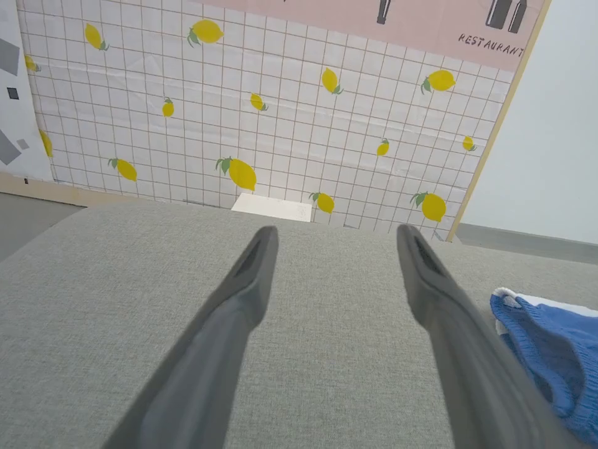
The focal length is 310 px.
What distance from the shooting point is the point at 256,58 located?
2.424ft

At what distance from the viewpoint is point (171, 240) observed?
0.344m

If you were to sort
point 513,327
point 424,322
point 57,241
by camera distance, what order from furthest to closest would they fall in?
point 57,241 > point 513,327 > point 424,322

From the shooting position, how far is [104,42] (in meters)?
0.746

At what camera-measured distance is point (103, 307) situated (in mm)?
258

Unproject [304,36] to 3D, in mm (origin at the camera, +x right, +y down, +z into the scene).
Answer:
(12, -452, 706)

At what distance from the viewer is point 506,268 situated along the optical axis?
37.7 cm

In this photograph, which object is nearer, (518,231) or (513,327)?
(513,327)

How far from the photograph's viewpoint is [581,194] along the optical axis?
3.357 feet

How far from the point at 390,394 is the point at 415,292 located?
0.545ft

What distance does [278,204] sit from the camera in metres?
0.905

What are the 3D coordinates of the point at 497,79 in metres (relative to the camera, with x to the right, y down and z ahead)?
(0.508, -0.373, 0.713)

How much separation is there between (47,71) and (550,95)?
4.778ft

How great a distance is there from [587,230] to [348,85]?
1148mm

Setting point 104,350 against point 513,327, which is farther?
point 513,327

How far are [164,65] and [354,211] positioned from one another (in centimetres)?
64.4

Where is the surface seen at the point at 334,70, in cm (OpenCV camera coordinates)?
(9.0, -38.7, 73.9)

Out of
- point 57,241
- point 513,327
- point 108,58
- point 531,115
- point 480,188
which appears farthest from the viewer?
point 480,188

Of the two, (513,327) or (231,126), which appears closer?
(513,327)

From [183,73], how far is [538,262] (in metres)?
0.855

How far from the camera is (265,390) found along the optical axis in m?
0.207

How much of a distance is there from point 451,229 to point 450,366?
38.69 inches

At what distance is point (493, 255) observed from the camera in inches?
16.07
